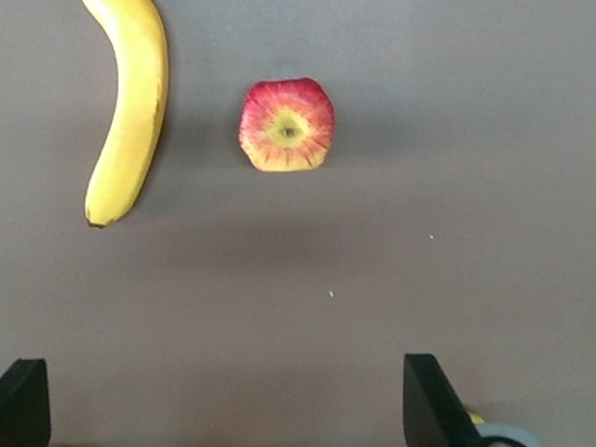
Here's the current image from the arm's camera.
If I widen the canvas only on the side where the banana at (119, 3) lies relative to the gripper, do I extend the left or right edge?
A. left B. right
Answer: A.
To make the centring error on the banana at (119, 3) worse, should the camera be rotated left or right?
A. right B. left
Answer: A.
